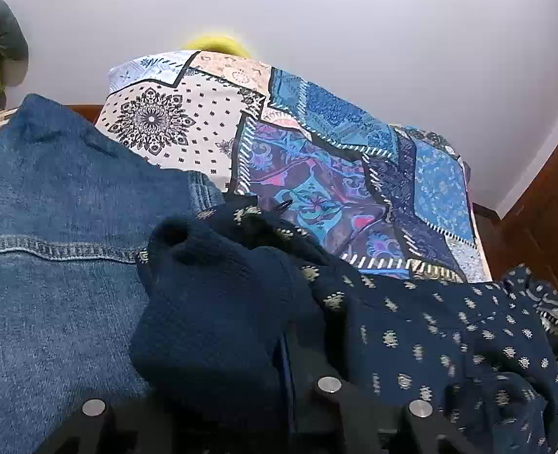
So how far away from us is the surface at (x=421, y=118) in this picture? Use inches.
52.1 inches.
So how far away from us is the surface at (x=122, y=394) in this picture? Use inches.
3.7 inches.
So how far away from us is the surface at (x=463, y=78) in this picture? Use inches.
44.7 inches.
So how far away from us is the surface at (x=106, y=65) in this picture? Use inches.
37.4 inches.
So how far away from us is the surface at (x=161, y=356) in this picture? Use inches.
2.7 inches.
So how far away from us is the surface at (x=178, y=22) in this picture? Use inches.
35.3 inches.
